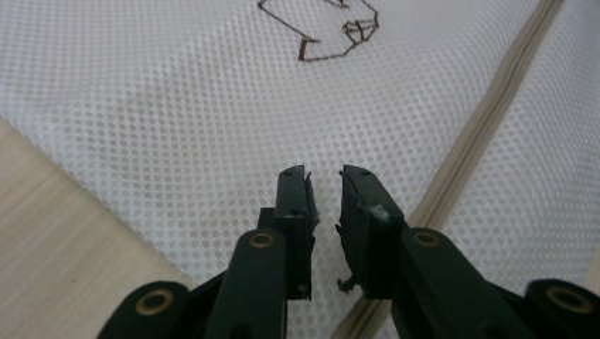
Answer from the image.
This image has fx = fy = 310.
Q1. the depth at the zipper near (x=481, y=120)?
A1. About 0.158 meters.

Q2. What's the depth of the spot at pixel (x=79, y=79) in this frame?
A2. About 0.151 meters.

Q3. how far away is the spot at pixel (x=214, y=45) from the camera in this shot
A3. About 0.166 meters.

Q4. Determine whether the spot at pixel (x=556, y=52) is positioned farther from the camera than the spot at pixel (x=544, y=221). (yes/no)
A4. Yes.

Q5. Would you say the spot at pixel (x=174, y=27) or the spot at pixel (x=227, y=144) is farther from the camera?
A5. The spot at pixel (x=174, y=27).

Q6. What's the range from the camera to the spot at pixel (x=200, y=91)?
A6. About 0.157 meters.

